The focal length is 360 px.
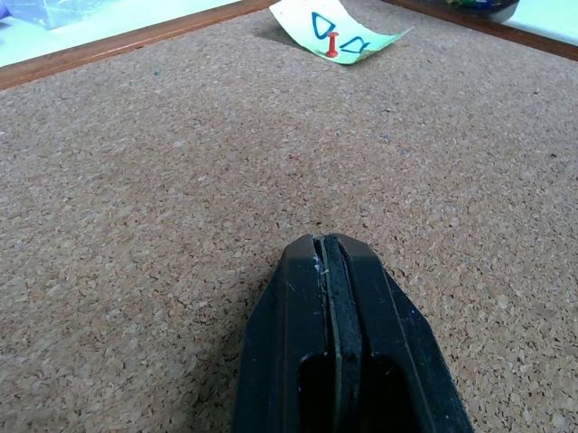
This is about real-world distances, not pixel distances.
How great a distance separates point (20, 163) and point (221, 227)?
85 mm

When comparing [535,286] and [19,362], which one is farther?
[535,286]

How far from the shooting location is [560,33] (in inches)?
10.26

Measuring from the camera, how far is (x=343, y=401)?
0.203 ft

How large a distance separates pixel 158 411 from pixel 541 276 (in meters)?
0.12

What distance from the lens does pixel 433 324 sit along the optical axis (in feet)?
0.32

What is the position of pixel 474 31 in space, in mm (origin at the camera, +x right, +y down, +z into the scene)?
(129, -131, 245)

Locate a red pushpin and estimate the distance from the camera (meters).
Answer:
[331,48], 0.211 meters

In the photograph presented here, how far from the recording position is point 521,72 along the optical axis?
0.20m

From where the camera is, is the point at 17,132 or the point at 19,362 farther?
the point at 17,132

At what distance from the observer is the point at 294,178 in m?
0.13

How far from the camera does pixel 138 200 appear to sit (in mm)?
123

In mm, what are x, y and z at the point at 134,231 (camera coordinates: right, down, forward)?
(-50, 4, 114)

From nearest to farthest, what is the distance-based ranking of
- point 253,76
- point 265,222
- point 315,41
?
point 265,222
point 253,76
point 315,41

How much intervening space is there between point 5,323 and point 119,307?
28 mm

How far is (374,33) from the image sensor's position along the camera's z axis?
0.23 metres

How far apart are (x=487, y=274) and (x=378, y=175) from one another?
0.169 ft

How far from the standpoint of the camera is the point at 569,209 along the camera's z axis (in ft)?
0.43
